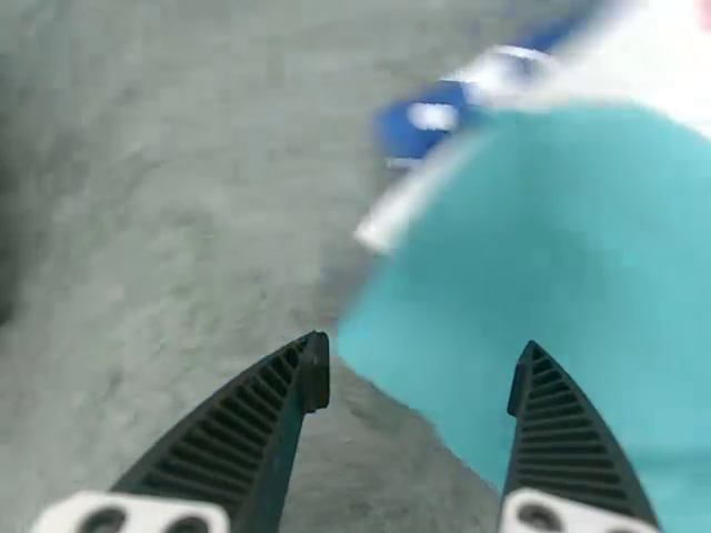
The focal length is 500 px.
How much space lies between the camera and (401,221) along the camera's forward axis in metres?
0.192

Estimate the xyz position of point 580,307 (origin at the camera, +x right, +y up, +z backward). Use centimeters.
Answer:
(7.2, -1.3, -16.8)

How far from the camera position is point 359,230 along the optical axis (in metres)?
0.225

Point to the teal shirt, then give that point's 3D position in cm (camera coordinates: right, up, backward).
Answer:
(544, 244), at (5.9, 0.7, -16.5)

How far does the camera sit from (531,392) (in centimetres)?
10.7

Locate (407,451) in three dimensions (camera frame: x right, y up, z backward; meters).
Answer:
(0.019, -0.085, -0.231)

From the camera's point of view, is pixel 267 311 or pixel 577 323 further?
pixel 267 311

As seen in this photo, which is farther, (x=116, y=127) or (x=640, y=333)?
(x=116, y=127)

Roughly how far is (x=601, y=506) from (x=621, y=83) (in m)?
0.141

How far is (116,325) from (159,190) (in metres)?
0.061

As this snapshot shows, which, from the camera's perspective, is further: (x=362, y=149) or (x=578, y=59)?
(x=362, y=149)

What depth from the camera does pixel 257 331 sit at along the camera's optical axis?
0.222 m

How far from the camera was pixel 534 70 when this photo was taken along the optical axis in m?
0.201

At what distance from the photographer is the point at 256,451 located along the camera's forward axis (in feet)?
0.301

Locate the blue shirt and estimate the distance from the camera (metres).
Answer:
[428,117], 0.205 metres

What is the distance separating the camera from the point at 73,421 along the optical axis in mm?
215

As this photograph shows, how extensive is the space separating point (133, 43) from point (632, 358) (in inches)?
9.06

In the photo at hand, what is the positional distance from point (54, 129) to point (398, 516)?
0.227 meters

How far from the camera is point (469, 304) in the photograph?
18.2cm
